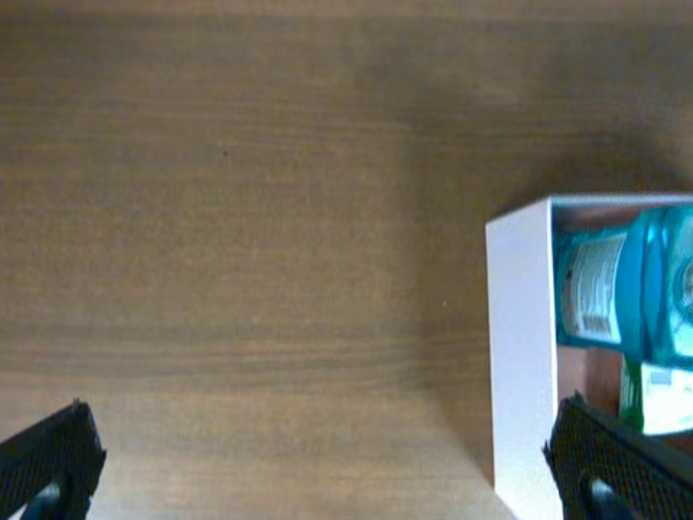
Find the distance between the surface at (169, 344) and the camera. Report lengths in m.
0.327 m

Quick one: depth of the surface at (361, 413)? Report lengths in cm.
33.1 cm

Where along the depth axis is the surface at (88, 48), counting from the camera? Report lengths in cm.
34.2 cm

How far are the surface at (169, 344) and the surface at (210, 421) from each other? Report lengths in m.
0.061 m

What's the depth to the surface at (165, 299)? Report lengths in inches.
13.0 in

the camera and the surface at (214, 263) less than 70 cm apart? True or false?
true

